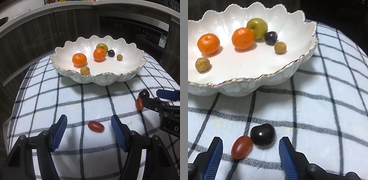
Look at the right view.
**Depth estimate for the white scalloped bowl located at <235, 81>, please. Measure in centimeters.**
12.8 cm

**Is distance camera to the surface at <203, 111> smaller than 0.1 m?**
no

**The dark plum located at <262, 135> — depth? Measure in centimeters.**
14.2 cm

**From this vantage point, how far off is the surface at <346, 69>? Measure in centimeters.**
24.9 cm

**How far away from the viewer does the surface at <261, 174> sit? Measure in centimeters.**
13.1 cm

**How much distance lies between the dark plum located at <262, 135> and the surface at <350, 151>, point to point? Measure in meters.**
0.111 m

